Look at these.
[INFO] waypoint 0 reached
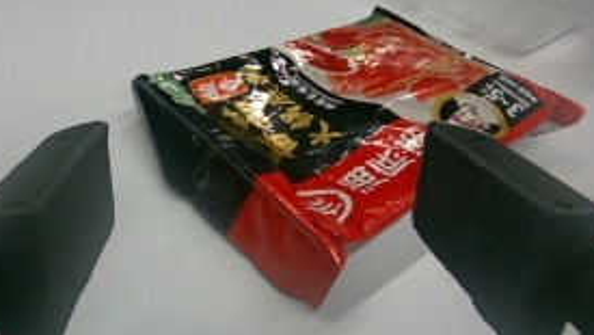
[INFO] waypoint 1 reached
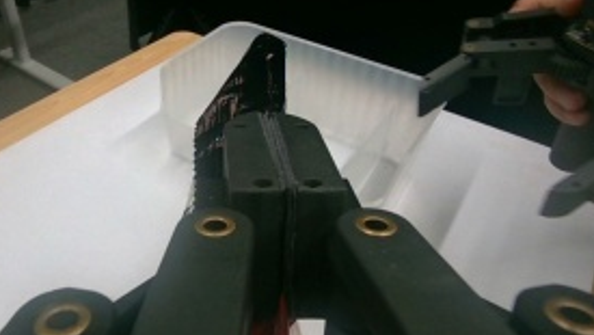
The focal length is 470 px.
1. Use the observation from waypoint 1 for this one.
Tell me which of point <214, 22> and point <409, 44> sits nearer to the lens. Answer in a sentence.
Point <409, 44> is closer to the camera.
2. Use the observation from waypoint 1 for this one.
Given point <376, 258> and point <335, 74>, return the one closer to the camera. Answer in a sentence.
Point <376, 258> is the nearer one.
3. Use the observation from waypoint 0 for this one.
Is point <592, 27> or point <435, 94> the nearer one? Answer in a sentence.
It's point <435, 94>.
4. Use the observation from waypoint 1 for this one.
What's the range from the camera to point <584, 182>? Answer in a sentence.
I'd estimate 0.238 m.
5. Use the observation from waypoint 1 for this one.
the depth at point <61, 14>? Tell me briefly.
Depth: 2.127 m.
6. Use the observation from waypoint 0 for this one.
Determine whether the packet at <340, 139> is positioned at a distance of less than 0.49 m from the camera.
Yes
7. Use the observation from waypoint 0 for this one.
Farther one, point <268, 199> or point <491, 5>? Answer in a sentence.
Point <491, 5>, it's more distant.
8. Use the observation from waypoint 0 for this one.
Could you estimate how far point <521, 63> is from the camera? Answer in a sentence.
It's about 0.405 m away.
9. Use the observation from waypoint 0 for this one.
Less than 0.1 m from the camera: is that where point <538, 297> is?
Yes
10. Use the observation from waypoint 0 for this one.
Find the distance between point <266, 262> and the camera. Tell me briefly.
Maybe 0.199 m.
